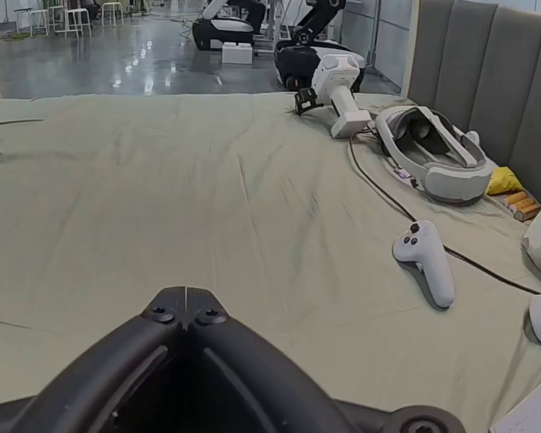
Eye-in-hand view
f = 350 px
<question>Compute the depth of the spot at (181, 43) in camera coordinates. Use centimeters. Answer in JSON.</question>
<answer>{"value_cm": 376.5}</answer>
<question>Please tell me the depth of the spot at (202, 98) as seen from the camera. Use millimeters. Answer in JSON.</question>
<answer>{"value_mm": 900}</answer>
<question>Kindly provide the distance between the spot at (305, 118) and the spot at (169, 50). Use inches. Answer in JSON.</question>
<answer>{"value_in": 129.3}</answer>
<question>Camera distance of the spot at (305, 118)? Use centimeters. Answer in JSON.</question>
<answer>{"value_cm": 85.0}</answer>
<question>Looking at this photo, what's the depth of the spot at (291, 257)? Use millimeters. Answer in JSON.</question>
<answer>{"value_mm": 452}</answer>
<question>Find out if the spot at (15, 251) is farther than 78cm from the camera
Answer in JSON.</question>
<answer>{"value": false}</answer>
